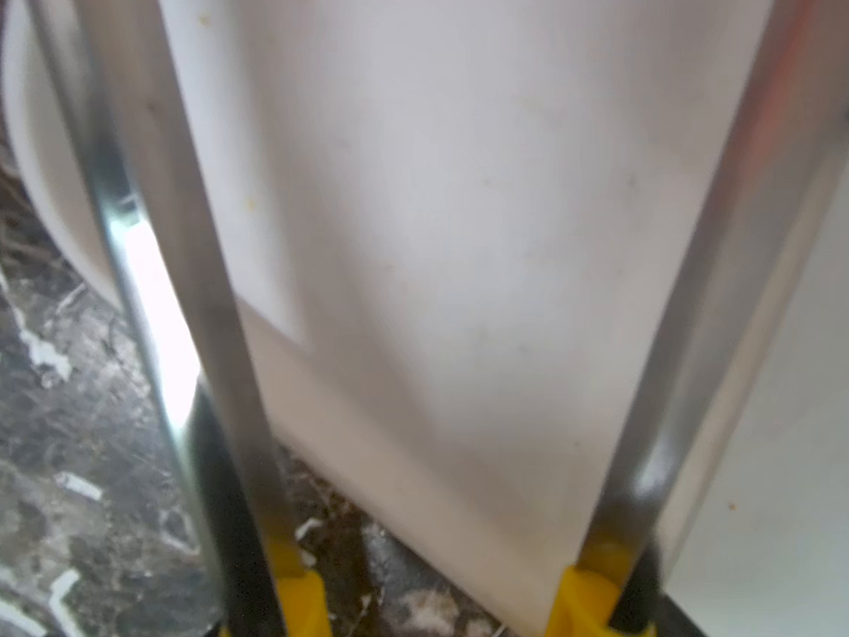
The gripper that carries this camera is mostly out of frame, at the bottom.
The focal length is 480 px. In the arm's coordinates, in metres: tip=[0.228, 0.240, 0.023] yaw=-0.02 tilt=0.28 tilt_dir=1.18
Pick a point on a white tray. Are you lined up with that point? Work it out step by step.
White tray: pixel (459, 151)
Going straight down, the gripper lands at: (447, 575)
Gap right in the image: about 0.001 m
Gap up in the image: about 0.083 m
Image right, in the arm's axes = (cos(yaw), sin(yaw)) = (cos(-0.02), sin(-0.02)) = (1.000, -0.020)
Image up, in the arm's axes = (-sin(yaw), cos(yaw)) = (0.020, 1.000)
Move = gap right * image right + gap up * image up = 0.001 * (1.000, -0.020) + 0.083 * (0.020, 1.000) = (0.003, 0.083) m
Target = tip + move = (0.228, 0.240) + (0.003, 0.083) = (0.231, 0.323) m
Distance to move = sqrt(0.003^2 + 0.083^2) = 0.083 m
Lined up (within 0.02 m)? 0.083 >= 0.02, so no
